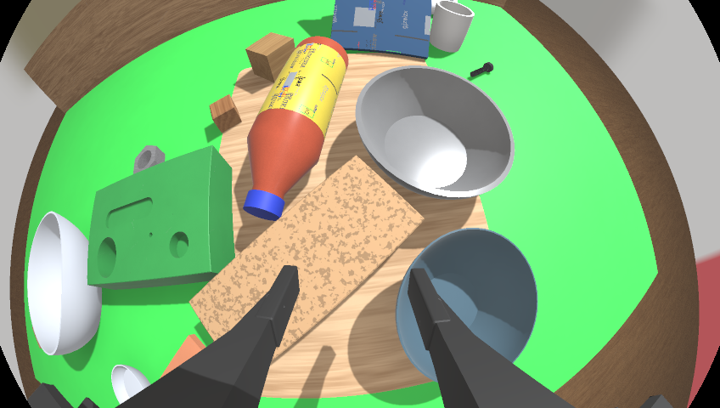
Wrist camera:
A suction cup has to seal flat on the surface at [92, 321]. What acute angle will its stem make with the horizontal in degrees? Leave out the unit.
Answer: 24
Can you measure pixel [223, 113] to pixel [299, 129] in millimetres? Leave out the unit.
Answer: 117
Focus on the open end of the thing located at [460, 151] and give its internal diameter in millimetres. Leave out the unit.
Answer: 136
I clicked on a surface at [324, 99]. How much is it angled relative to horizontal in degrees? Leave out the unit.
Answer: 59
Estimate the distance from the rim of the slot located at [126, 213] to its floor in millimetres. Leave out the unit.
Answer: 4
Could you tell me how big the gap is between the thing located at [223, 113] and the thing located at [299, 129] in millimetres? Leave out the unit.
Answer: 45
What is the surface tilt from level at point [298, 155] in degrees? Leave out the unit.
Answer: 59
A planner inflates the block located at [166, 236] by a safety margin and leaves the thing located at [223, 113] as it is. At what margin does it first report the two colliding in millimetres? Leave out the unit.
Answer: 51
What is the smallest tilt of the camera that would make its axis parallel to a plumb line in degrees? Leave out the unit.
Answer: 21
